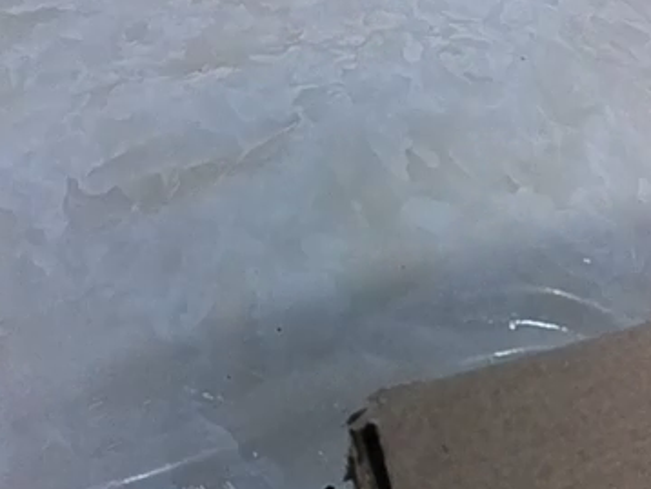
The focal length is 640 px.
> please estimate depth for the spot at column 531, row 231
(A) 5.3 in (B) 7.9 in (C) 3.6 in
(B)
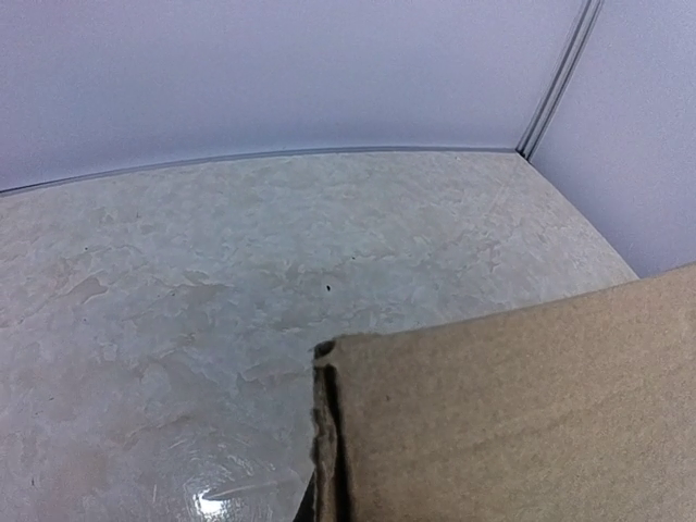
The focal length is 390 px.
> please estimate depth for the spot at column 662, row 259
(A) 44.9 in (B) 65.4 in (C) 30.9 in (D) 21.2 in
(D)
